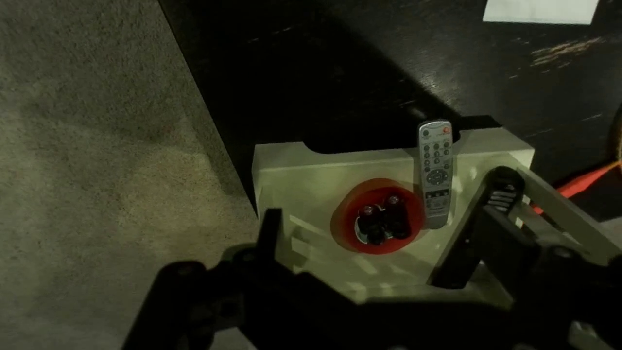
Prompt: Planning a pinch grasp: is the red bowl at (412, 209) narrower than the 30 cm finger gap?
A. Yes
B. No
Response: A. Yes

